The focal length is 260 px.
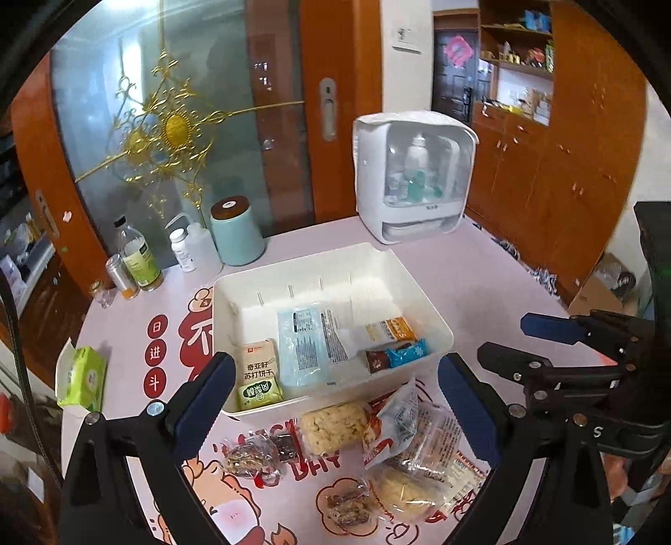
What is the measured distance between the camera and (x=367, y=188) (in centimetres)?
53.7

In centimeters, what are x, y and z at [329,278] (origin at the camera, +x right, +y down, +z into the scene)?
(-0.7, -1.1, 48.8)

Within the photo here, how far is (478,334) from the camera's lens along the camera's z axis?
1.350 ft

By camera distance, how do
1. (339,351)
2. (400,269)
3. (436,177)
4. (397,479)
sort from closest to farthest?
1. (397,479)
2. (339,351)
3. (400,269)
4. (436,177)

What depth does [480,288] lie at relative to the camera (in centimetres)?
49.2

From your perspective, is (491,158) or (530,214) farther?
(491,158)

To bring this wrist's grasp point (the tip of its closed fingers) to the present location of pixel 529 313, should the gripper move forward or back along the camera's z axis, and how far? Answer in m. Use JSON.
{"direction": "forward", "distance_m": 0.032}

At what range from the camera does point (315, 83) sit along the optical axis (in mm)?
448

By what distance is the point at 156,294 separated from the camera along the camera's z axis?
0.516 m

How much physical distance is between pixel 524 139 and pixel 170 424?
2109 mm

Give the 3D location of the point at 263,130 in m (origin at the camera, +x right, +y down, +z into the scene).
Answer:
(-0.162, -0.357, 0.506)

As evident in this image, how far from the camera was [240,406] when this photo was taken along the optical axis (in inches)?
12.27

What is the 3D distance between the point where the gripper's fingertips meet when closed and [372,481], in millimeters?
215

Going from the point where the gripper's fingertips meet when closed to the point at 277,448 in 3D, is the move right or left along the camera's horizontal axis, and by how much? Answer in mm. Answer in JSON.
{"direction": "left", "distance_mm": 72}

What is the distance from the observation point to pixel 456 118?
2201 millimetres

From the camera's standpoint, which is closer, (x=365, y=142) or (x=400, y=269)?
(x=400, y=269)

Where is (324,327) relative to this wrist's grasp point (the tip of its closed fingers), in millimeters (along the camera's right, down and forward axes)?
(-14, 33, 274)

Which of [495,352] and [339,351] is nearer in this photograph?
[495,352]

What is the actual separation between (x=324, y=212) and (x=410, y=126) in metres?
0.337

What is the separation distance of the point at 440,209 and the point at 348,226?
0.801 ft

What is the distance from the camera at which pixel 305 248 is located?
60.5cm

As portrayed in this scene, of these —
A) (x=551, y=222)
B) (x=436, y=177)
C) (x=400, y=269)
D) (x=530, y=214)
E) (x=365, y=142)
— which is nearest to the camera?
(x=400, y=269)

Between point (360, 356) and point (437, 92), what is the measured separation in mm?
3346

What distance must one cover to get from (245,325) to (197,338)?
0.100m

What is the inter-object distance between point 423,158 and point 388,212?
153mm

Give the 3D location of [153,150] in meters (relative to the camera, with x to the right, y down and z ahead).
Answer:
(-0.404, -0.300, 0.414)

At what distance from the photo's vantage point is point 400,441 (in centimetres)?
23.5
